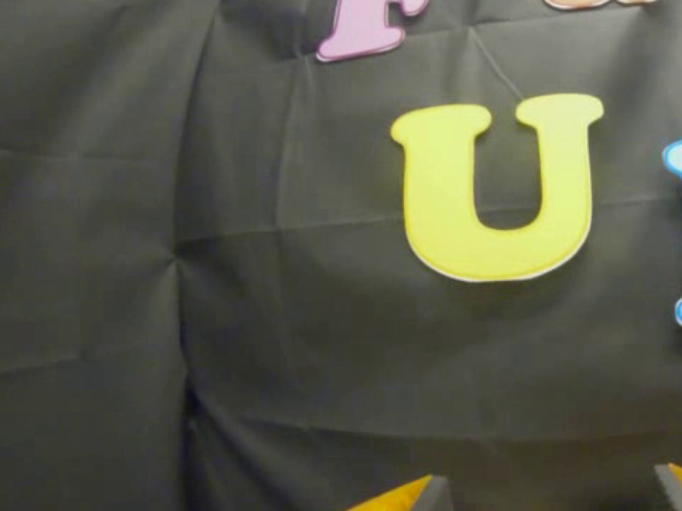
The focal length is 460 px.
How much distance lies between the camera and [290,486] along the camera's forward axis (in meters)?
0.838

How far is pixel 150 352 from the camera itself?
35.92 inches

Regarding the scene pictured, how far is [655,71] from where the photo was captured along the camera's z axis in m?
0.577

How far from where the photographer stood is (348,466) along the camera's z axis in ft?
2.547

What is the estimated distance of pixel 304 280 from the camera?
2.731 feet

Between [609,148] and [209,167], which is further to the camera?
[209,167]

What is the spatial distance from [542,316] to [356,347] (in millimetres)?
325

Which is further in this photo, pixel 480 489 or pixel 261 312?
pixel 261 312

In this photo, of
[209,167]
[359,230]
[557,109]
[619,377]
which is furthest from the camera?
[209,167]

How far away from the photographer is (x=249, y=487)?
0.888 meters

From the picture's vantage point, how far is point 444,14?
779mm

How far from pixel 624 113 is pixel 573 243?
27.3 cm

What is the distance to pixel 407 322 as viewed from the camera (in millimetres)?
737

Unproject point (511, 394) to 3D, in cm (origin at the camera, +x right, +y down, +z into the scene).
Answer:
(25.8, 25.3, 64.6)

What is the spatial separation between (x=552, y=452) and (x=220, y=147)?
94.7cm

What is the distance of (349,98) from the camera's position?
0.840m

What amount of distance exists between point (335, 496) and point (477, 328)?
490 mm

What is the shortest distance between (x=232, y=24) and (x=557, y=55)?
0.830m

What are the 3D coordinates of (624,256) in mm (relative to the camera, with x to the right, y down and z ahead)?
(426, -3, 586)

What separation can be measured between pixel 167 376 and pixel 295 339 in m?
0.359

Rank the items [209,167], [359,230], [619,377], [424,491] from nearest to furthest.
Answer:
[424,491]
[619,377]
[359,230]
[209,167]

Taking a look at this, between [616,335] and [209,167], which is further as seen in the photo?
[209,167]

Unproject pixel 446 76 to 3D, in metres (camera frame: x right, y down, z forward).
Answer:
(0.166, -0.374, 0.761)
